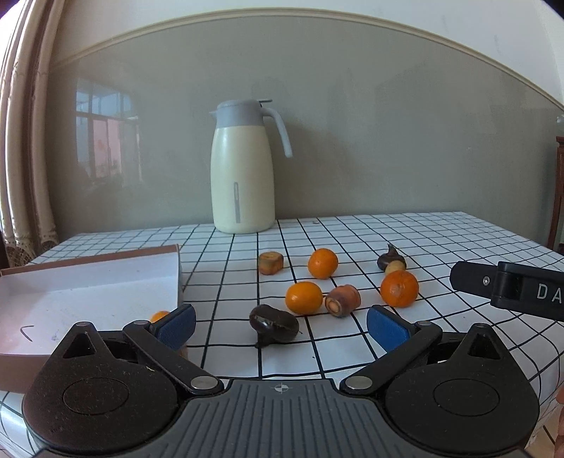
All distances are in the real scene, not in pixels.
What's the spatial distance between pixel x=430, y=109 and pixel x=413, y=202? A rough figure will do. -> 27 centimeters
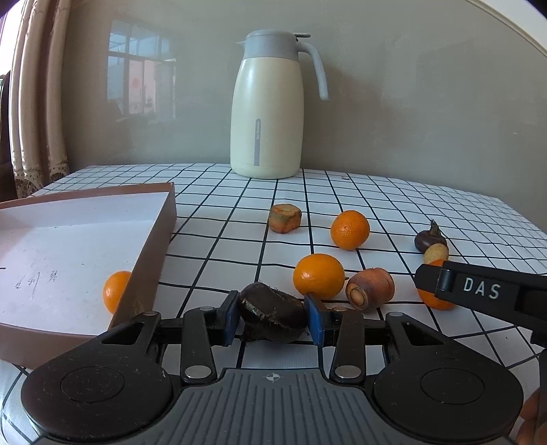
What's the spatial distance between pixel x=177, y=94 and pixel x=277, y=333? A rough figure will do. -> 55 centimeters
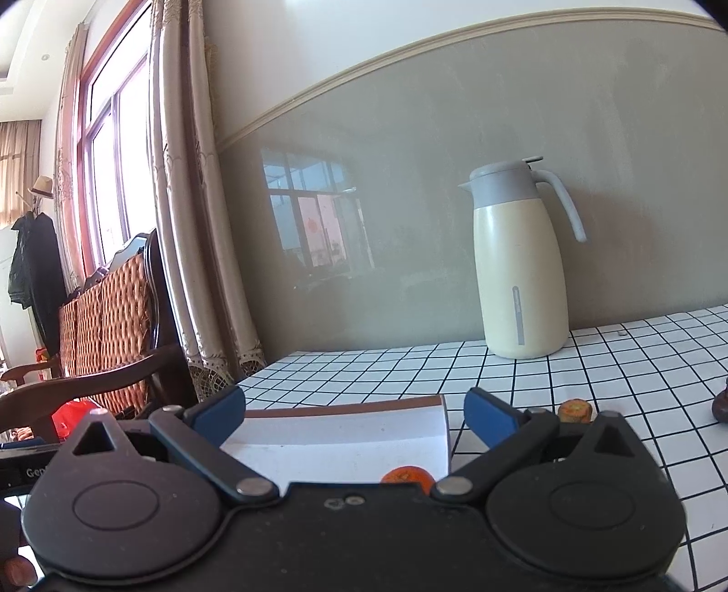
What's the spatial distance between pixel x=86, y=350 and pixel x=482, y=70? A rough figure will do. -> 164 centimeters
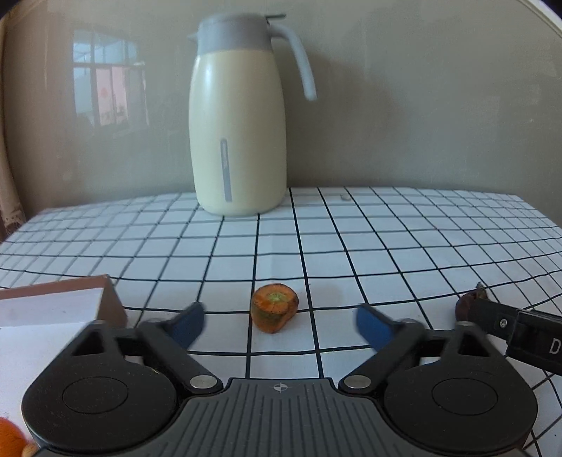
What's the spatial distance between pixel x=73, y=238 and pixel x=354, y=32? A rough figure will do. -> 54 centimeters
